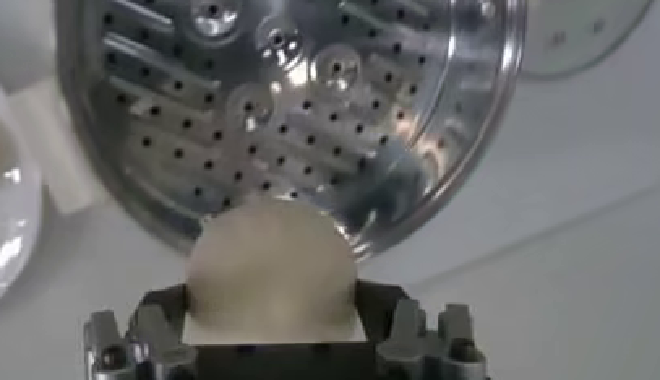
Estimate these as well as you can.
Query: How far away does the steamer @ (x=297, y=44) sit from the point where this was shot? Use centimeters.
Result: Roughly 39.1 cm
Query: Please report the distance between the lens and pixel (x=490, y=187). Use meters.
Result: Roughly 0.689 m
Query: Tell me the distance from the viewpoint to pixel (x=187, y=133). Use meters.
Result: Roughly 0.382 m
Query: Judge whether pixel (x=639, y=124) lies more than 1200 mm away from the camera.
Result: No
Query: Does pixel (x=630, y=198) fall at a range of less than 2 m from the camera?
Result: Yes
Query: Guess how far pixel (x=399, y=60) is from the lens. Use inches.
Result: Roughly 16.9 in
